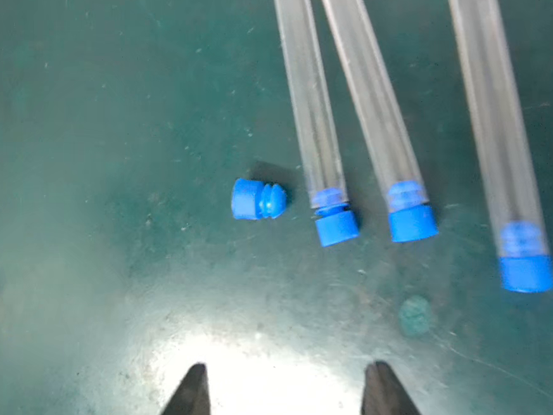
Report the depth value at pixel (455, 14). Reply in plain English. It's 6.2 in away.
Work out how far pixel (483, 241) is from the camera's viewpoint. Reply in plain English. It's 6.4 in away.
What's the range from the camera to pixel (421, 127)? Reply in plain English. 6.6 in from the camera.
Depth of pixel (425, 316) from the viewer? Reply in plain English. Pixel (425, 316) sits about 6.8 in away.
Is pixel (401, 353) nearer than 10 in to the camera or not? Yes.
